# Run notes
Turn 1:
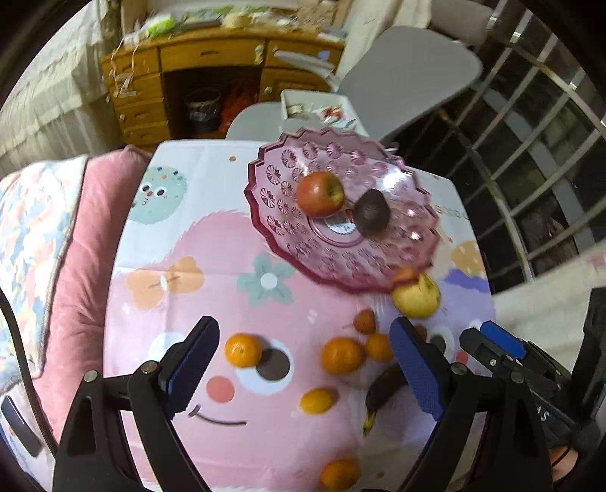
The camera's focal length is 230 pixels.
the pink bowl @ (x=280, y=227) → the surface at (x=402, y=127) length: 42.1 centimeters
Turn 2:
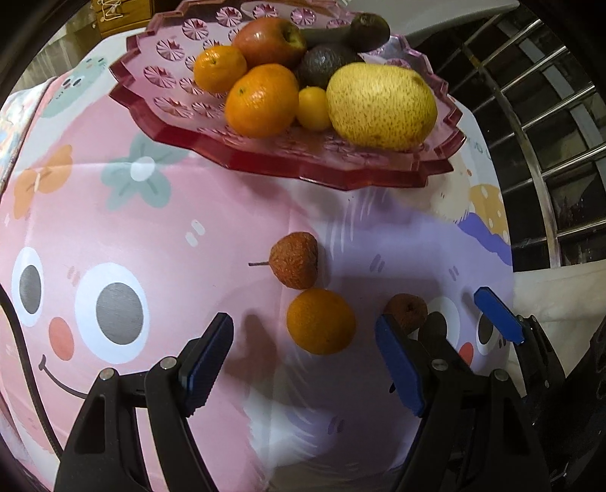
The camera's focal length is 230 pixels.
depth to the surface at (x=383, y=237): 17.3 centimeters
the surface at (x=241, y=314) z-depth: 13.7 centimeters
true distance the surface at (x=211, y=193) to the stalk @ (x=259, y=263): 5.8 centimeters
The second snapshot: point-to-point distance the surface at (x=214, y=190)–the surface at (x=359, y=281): 11.8 centimeters
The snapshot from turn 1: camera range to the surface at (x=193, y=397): 21.3 centimeters
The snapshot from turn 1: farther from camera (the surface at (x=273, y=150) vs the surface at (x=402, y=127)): The surface at (x=402, y=127)
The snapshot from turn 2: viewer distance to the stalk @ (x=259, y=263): 14.5 centimeters
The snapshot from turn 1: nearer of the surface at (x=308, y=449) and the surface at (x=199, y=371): The surface at (x=199, y=371)
